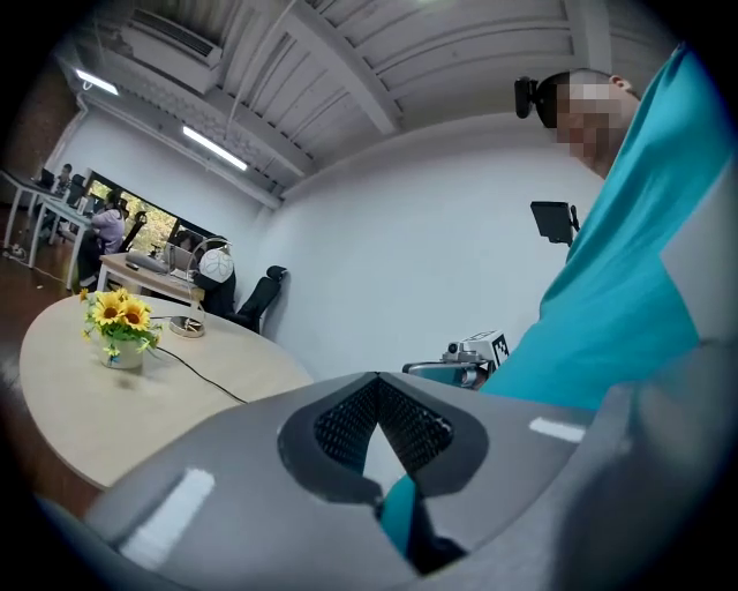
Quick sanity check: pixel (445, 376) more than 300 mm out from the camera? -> no
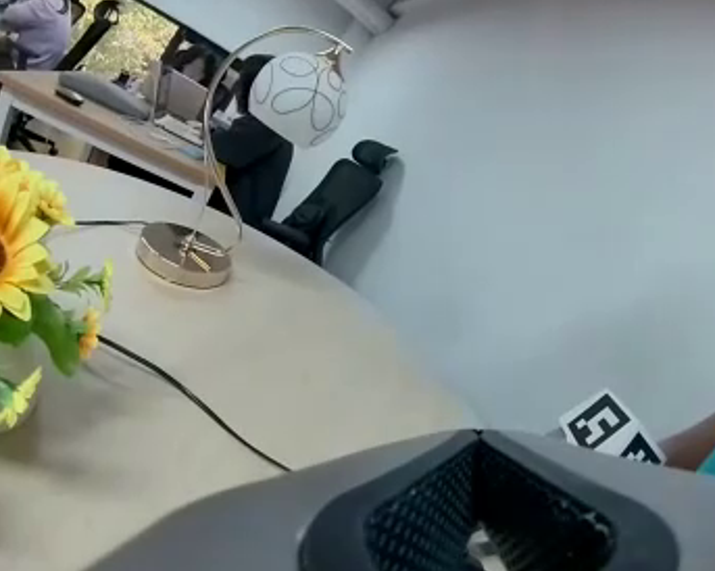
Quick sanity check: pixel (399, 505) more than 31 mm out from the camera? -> yes
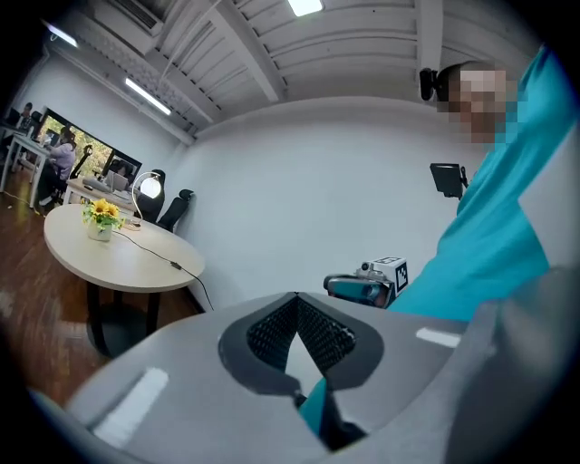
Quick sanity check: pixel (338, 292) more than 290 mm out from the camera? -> no
